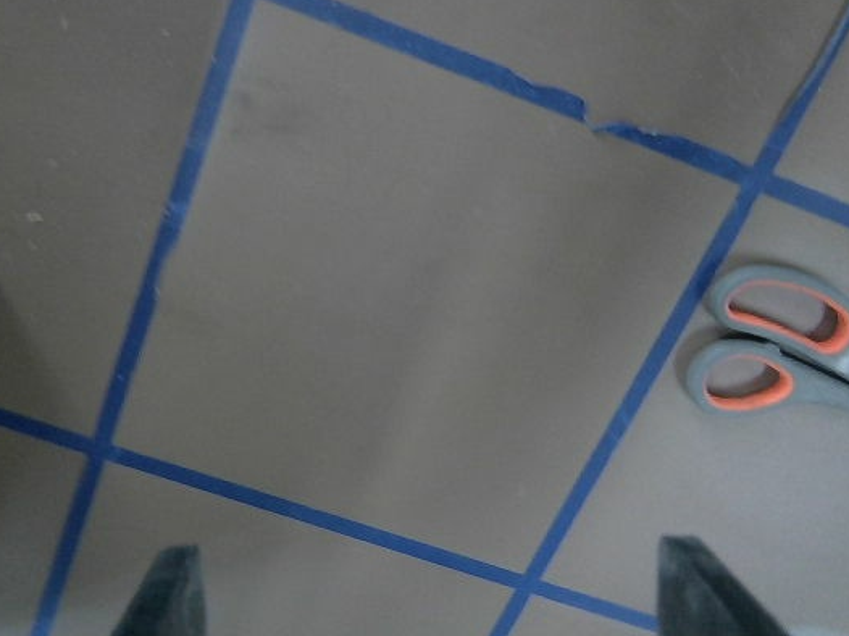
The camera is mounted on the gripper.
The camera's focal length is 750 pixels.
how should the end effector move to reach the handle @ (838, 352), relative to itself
20.7cm to the right, 0.8cm up and 19.5cm forward in the gripper frame.
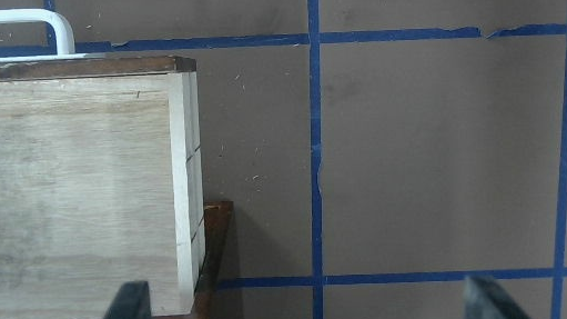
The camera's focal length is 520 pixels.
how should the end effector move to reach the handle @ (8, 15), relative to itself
17.8cm to the left, 9.7cm up and 17.9cm forward in the gripper frame.
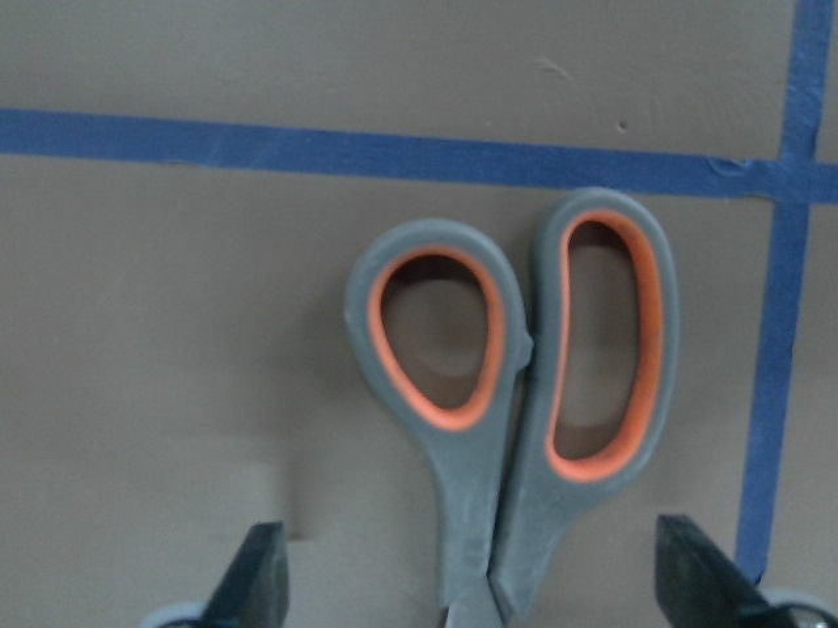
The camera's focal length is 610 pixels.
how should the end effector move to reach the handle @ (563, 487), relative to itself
2.2cm to the right, 1.9cm up and 1.4cm back in the gripper frame.
